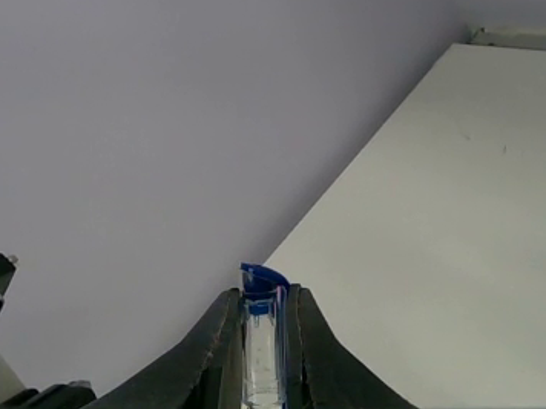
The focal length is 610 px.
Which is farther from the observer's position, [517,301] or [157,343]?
[157,343]

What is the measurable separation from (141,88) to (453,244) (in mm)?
342

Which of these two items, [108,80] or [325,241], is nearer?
[108,80]

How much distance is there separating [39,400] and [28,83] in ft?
1.361

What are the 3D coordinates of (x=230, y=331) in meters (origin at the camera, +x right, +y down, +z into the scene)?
(-0.008, 0.024, 0.114)

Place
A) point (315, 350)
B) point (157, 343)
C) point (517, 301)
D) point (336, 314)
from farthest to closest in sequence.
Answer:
point (157, 343) > point (336, 314) > point (517, 301) > point (315, 350)

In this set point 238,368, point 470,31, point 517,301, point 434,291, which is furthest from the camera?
point 470,31

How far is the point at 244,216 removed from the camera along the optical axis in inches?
28.05

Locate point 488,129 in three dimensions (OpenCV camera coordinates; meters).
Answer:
(0.227, -0.079, 0.635)

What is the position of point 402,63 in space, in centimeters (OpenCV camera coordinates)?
(16.4, -17.7, 76.8)

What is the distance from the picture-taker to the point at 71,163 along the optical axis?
1.975 ft

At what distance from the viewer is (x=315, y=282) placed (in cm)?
64.1

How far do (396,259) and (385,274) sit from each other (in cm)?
1.9

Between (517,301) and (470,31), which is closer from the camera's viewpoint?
(517,301)

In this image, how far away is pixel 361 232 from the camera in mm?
651

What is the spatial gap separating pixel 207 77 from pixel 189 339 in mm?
564

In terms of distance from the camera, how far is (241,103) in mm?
674

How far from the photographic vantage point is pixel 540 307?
1.531 feet

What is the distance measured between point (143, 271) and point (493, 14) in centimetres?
51.1

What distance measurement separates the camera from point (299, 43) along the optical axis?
2.265 feet

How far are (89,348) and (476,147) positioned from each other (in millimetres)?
466

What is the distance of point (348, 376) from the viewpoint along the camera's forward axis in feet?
0.295

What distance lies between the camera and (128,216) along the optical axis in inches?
25.38
